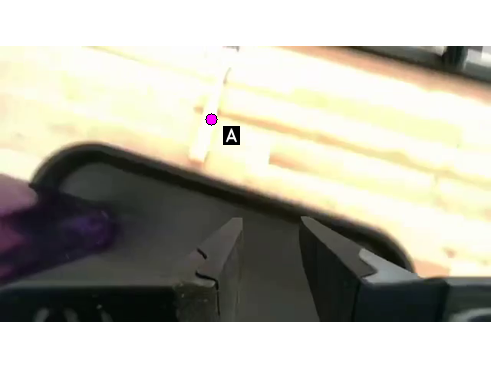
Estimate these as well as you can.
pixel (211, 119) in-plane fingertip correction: 61 millimetres to the left, 21 millimetres up
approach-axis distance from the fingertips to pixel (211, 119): 235 millimetres
